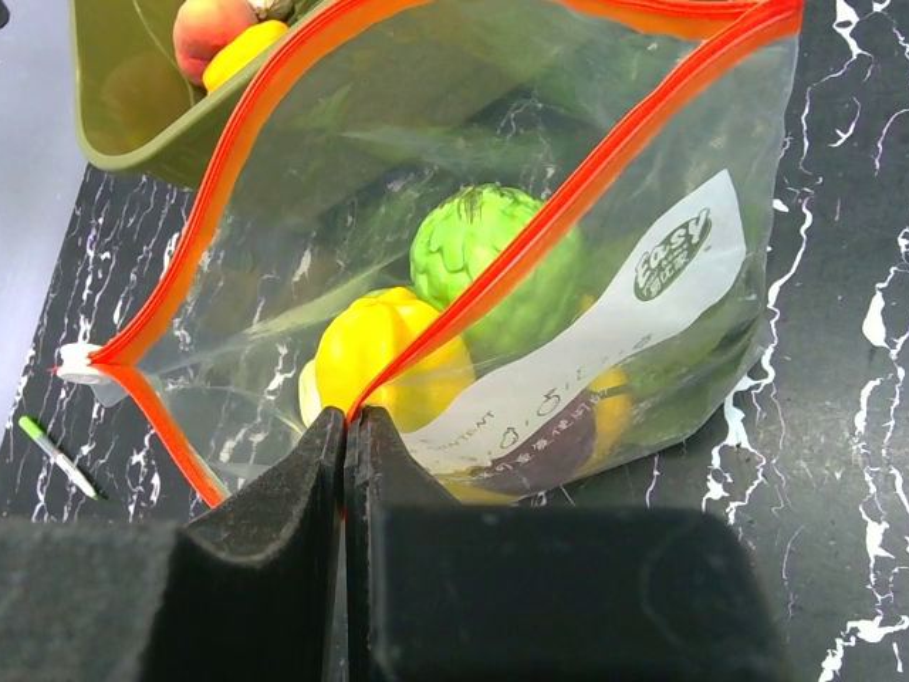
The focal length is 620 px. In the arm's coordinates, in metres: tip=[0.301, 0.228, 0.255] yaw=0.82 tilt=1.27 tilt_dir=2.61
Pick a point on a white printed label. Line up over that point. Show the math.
White printed label: pixel (500, 405)
Spot straight below the gripper: (602, 491)
Gap right in the picture: about 0.027 m (measured in the arm's xy plane; from this camera angle, the point appears left of the landing spot)
Gap up in the picture: about 0.006 m
Picture right, in the arm's axes = (cos(yaw), sin(yaw)) = (cos(0.82), sin(0.82)) = (0.682, 0.731)
Picture up, in the arm's axes = (-sin(yaw), cos(yaw)) = (-0.731, 0.682)
Move = gap right * picture right + gap up * picture up = 0.027 * (0.682, 0.731) + 0.006 * (-0.731, 0.682) = (0.014, 0.024) m
Target = tip + move = (0.301, 0.228) + (0.014, 0.024) = (0.315, 0.252) m
Distance to move = sqrt(0.014^2 + 0.024^2) = 0.028 m
Lined up to begin with (within 0.02 m)? 0.028 >= 0.02, so no
